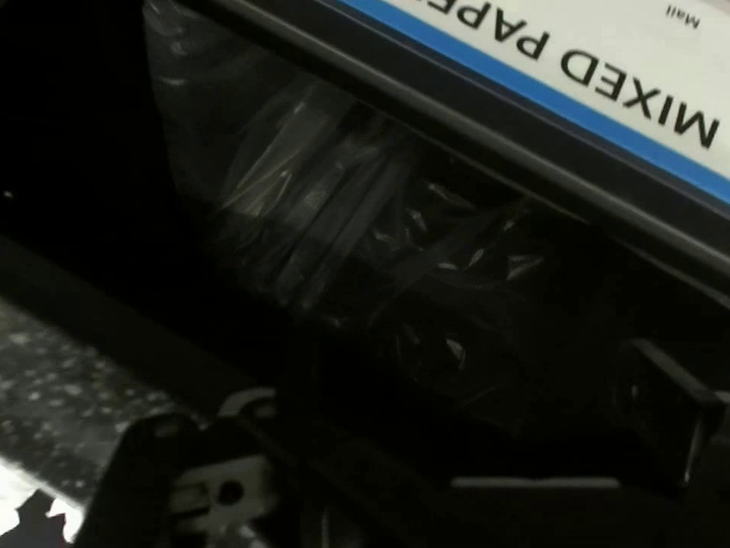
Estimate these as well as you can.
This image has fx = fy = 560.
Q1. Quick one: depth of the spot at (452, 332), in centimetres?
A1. Around 58.5 cm.

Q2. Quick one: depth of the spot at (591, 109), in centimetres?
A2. Around 22.9 cm.

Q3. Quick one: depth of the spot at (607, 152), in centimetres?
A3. Around 22.2 cm.

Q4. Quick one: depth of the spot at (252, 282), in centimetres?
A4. Around 57.7 cm.

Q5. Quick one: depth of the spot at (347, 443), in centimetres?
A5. Around 9.5 cm.

